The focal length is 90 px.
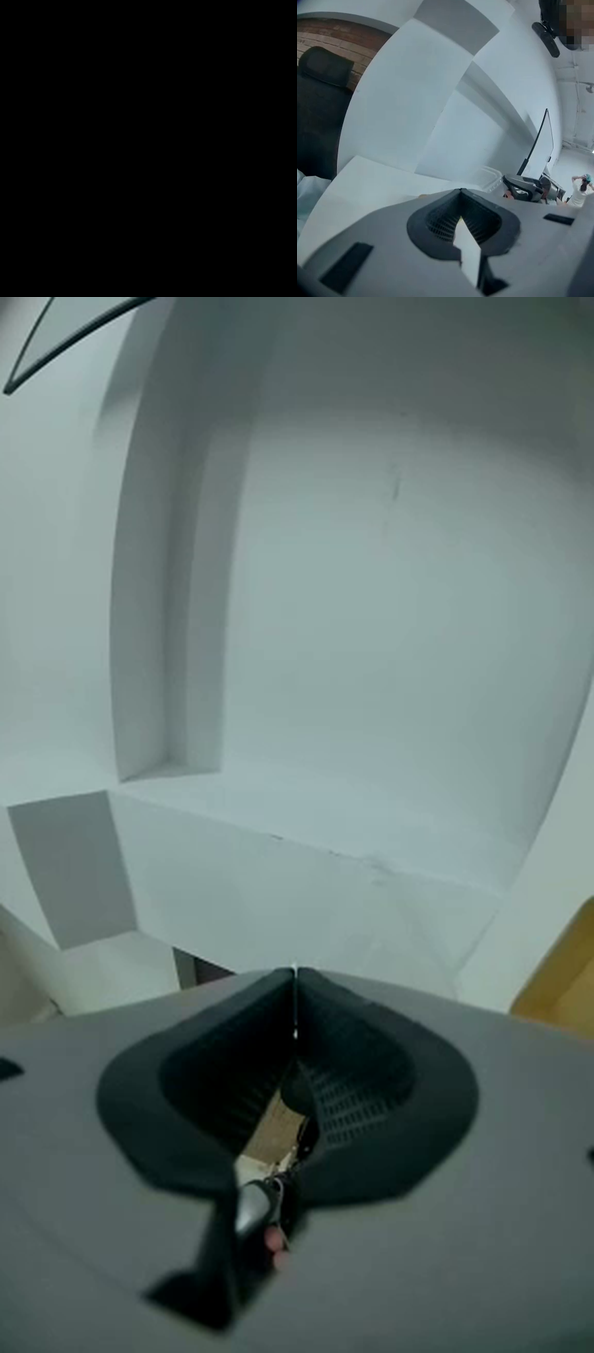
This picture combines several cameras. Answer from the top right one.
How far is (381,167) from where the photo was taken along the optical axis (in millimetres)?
390

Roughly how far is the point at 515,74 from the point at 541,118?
0.82 m

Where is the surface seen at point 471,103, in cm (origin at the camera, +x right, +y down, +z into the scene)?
(19.1, -33.9, 64.8)

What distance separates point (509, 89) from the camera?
53.5cm

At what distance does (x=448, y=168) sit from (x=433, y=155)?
0.562 feet

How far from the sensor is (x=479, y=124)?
729 millimetres

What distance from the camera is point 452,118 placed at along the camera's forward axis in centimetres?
63.9

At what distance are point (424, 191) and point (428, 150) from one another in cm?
31.6

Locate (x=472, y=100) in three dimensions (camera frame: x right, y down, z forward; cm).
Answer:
(20.0, -36.4, 64.2)

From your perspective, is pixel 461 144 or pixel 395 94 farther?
pixel 461 144

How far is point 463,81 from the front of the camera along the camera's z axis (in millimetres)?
570

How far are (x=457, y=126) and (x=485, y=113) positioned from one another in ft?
0.93

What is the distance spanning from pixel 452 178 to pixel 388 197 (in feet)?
1.99

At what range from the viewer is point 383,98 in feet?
1.09

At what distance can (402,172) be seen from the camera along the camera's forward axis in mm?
441

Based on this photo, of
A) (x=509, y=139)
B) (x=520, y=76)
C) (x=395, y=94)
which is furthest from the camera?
(x=509, y=139)

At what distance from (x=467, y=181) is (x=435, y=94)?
81.2 centimetres

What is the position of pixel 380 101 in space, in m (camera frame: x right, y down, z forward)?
(-0.276, -0.191, 0.332)

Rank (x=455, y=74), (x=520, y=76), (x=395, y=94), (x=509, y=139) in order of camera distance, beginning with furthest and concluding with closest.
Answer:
(x=509, y=139) > (x=520, y=76) > (x=455, y=74) > (x=395, y=94)

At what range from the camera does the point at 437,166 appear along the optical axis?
726mm

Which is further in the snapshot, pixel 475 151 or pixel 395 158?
pixel 475 151

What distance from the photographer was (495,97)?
63.5 centimetres

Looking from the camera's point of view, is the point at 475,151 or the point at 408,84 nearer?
the point at 408,84
